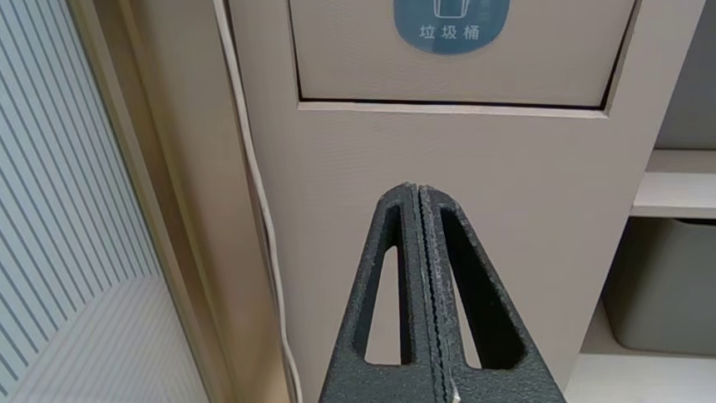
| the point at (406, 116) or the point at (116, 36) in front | the point at (116, 36) |
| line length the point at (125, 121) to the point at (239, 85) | 99 millimetres |
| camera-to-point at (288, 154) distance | 583 millimetres |
